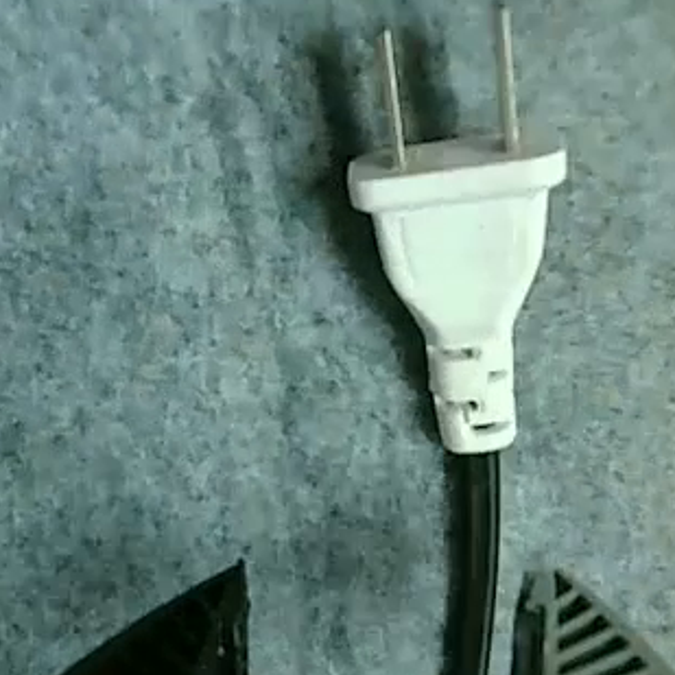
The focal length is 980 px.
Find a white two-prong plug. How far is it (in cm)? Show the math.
Pixel: (457, 206)
Opposite edges: (382, 262), (548, 200)
Apparent size = √((548 − 382)² + (262 − 200)²) = 177 px
Actual size ≈ 2.0 cm
Depth = focal length × actual size ÷ apparent size = 980 × 2.0 ÷ 177 = 11.1 cm
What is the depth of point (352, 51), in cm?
11.7
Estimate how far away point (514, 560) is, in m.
0.141
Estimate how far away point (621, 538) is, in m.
0.141
